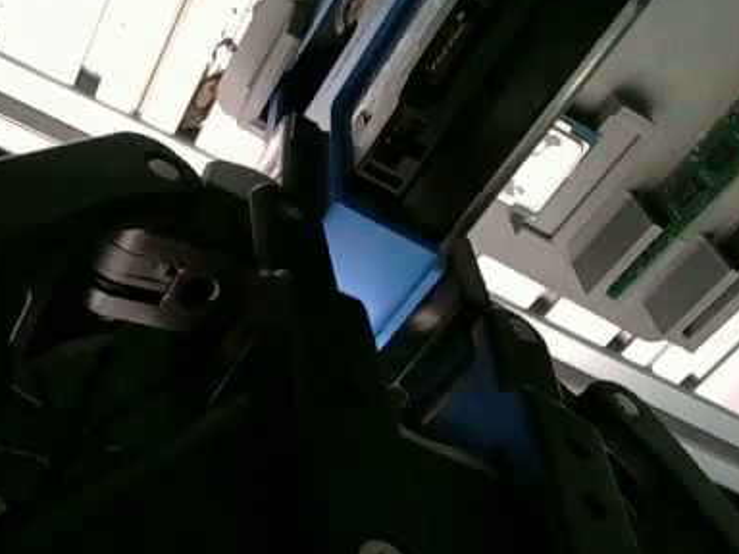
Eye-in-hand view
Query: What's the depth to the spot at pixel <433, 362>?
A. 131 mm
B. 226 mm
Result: A. 131 mm
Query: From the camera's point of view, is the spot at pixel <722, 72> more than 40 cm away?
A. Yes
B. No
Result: B. No
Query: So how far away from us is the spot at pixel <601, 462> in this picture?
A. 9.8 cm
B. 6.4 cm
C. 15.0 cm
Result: A. 9.8 cm
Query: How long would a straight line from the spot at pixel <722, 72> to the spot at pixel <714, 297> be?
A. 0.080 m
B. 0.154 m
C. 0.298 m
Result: A. 0.080 m
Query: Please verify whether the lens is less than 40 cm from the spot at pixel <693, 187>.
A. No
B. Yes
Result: B. Yes
